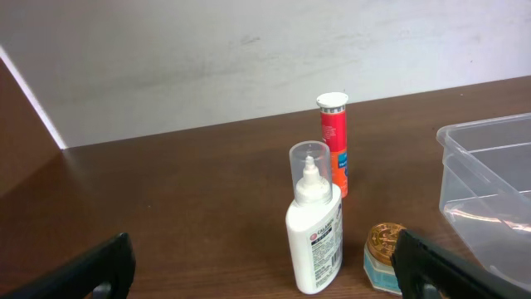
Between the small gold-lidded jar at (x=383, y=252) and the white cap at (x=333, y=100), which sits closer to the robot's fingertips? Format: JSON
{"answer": "small gold-lidded jar"}
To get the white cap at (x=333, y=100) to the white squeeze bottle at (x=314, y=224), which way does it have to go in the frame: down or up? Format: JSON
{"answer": "down"}
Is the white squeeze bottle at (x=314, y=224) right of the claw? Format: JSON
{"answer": true}
